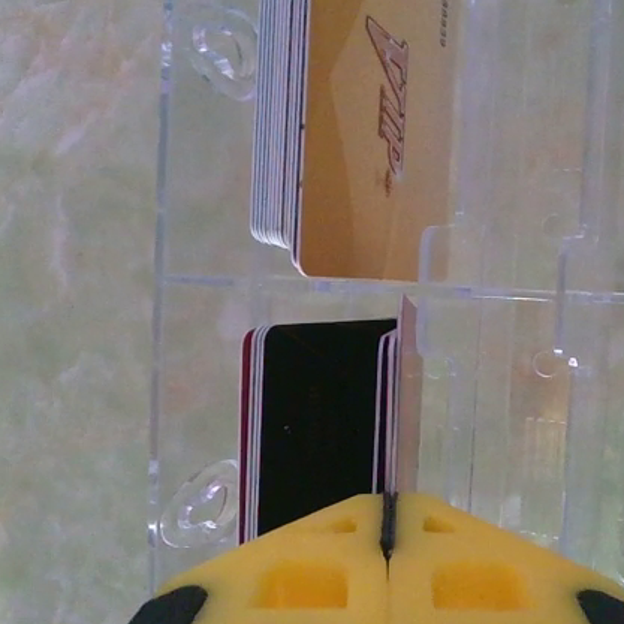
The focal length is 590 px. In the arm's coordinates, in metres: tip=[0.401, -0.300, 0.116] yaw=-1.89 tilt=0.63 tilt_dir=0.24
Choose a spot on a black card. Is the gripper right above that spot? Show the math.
Black card: pixel (316, 413)
Spot straight below the gripper: (503, 408)
Error right in the picture ~ -0.021 m
Error up in the picture ~ 0.009 m
Picture right, in the arm's axes = (cos(yaw), sin(yaw)) = (cos(-1.89), sin(-1.89)) = (-0.314, -0.949)
Picture up, in the arm's axes = (-sin(yaw), cos(yaw)) = (0.949, -0.314)
Move = error right * picture right + error up * picture up = -0.021 * (-0.314, -0.949) + 0.009 * (0.949, -0.314) = (0.015, 0.017) m
New position = tip + move = (0.401, -0.300) + (0.015, 0.017) = (0.416, -0.283) m
Distance to move = sqrt(0.015**2 + 0.017**2) = 0.023 m
Lined up (within 0.02 m)? 0.023 >= 0.02, so no
